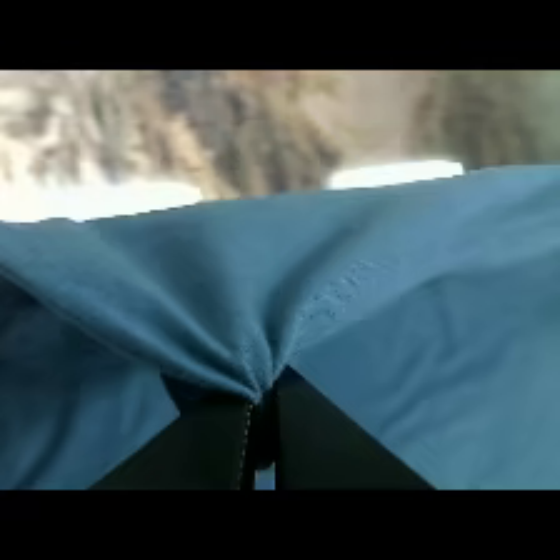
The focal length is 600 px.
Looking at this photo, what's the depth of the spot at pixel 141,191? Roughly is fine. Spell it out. thirty-one centimetres
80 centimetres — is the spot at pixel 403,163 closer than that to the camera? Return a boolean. true
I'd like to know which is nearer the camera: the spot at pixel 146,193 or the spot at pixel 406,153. the spot at pixel 146,193
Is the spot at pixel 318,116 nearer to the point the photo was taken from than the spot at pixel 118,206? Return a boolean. false
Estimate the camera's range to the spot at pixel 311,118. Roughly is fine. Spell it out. thirty-eight centimetres
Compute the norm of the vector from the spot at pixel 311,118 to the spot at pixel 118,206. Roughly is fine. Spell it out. fifteen centimetres
